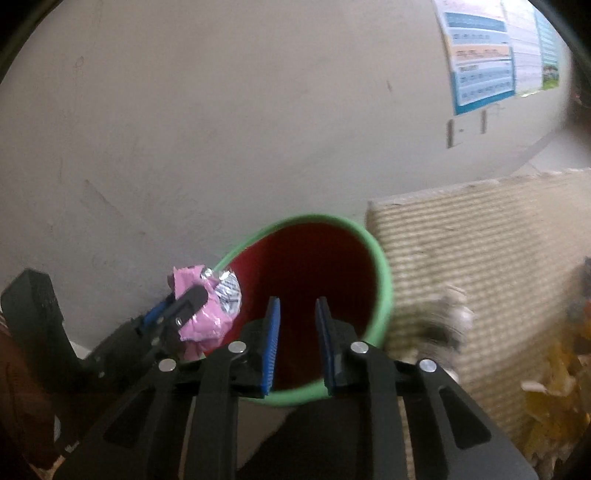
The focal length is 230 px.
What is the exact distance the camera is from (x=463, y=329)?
0.539ft

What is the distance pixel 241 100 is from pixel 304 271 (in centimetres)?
30.1

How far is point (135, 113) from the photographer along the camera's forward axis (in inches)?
9.77

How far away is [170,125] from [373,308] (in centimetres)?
38.6

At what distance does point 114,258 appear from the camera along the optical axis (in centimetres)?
43.3

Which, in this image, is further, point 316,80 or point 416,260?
point 316,80

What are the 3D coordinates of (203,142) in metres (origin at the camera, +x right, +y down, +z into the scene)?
(-0.156, -0.181, 0.331)

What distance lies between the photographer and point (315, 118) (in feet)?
1.165

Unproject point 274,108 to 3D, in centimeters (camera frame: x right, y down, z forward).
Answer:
(-3.4, -23.3, 32.3)

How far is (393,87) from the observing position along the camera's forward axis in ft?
1.085

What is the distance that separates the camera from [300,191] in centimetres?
46.5

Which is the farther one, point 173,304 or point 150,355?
point 173,304

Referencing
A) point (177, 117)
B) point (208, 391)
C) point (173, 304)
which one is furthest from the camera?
point (177, 117)

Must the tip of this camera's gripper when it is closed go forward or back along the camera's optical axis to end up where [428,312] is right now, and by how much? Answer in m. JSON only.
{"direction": "forward", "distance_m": 0.061}

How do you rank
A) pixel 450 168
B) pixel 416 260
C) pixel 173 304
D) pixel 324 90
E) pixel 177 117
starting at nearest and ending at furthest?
pixel 173 304 → pixel 416 260 → pixel 177 117 → pixel 324 90 → pixel 450 168

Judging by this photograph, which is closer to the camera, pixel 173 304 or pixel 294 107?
pixel 173 304

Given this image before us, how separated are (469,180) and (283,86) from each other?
68.2 centimetres

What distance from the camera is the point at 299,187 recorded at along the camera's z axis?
0.458m

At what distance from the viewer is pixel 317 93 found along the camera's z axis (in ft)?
1.053

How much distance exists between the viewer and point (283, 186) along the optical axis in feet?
1.462

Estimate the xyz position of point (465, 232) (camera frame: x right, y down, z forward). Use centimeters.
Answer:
(19.9, -1.9, 21.0)

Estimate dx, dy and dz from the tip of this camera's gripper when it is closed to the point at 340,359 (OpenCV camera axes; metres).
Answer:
(0.015, 0.003, -0.055)

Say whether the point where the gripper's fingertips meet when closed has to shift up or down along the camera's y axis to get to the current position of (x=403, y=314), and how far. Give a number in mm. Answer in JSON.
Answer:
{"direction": "down", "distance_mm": 28}

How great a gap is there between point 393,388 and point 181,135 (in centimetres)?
40.7

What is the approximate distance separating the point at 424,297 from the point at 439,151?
1.580 feet

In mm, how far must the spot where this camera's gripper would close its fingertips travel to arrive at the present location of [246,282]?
240

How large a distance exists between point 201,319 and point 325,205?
0.405 meters
